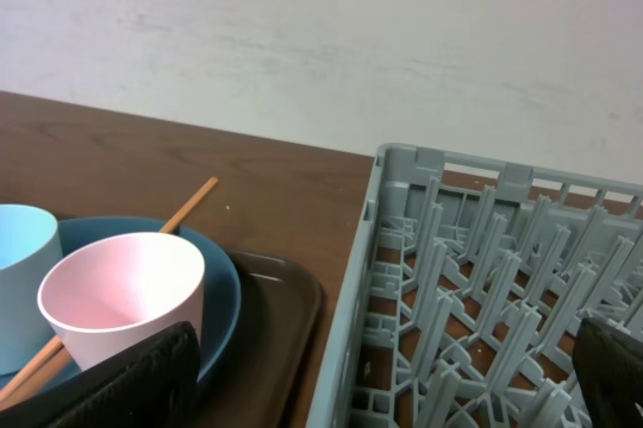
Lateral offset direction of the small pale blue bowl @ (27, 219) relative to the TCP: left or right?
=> Left
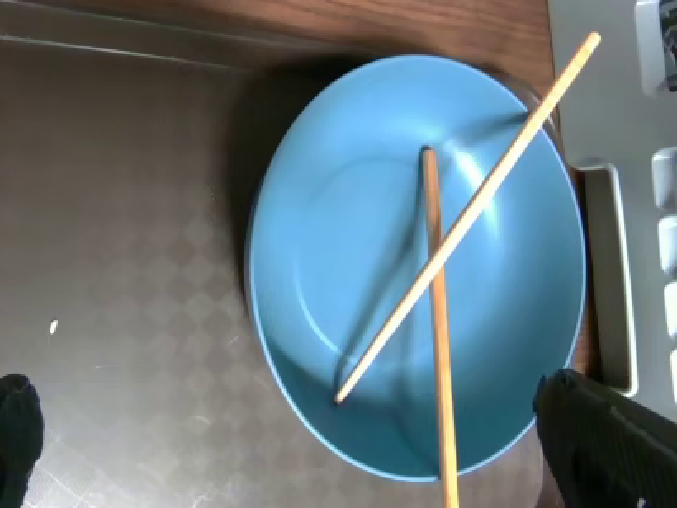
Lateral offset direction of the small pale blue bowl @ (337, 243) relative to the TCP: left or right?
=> Right
